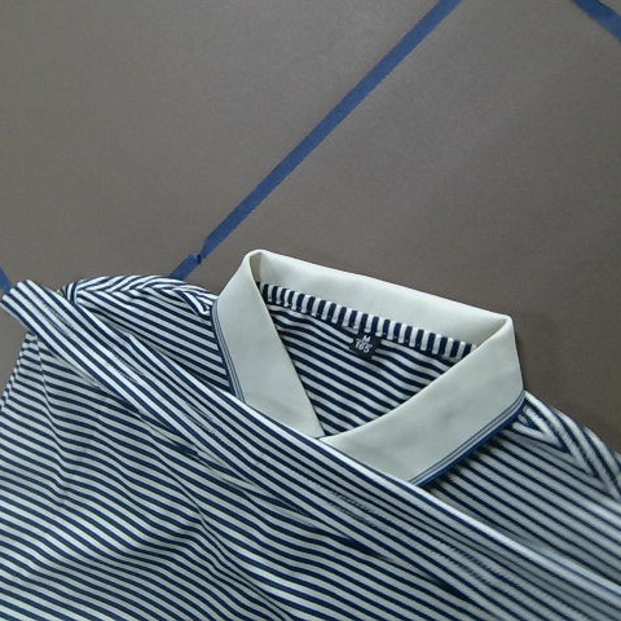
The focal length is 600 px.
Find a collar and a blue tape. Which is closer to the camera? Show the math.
Collar: pixel (465, 406), depth ≈ 31.4 cm
Blue tape: pixel (192, 261), depth ≈ 38.8 cm
Depths: 31.4 < 38.8
Answer: collar
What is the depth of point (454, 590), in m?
0.301
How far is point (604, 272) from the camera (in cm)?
31.3
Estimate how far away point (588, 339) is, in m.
0.312
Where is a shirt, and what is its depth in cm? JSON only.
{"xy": [312, 440], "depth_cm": 32.7}
